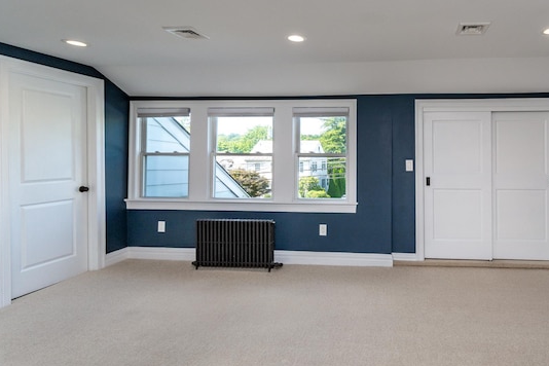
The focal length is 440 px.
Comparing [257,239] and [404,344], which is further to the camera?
[257,239]

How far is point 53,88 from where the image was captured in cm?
427

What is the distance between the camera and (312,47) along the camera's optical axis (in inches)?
149

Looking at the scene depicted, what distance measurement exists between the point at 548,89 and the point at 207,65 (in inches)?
144

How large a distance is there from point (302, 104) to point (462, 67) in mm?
1720

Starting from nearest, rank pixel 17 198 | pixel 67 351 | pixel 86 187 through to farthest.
1. pixel 67 351
2. pixel 17 198
3. pixel 86 187

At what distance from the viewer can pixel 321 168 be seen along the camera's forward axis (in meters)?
5.17

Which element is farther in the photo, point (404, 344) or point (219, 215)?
point (219, 215)

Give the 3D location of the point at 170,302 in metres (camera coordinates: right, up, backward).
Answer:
(-0.86, -0.99, -3.68)

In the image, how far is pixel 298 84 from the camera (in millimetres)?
4891

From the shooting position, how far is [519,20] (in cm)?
301

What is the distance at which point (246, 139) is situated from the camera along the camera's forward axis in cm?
531

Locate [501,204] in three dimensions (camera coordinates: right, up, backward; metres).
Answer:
(2.57, -0.24, -4.94)

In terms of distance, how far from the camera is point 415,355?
8.49 ft

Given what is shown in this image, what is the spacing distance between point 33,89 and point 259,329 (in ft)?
9.54

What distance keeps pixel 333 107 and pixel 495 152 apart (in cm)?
190

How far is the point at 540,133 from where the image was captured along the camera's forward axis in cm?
487

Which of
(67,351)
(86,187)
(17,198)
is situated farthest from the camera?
(86,187)

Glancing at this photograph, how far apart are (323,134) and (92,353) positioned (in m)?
3.39

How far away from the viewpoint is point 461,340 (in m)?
2.79

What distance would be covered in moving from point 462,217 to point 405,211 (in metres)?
0.65

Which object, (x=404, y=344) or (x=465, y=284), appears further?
(x=465, y=284)

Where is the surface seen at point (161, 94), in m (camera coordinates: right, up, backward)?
(-1.32, 1.04, -5.30)
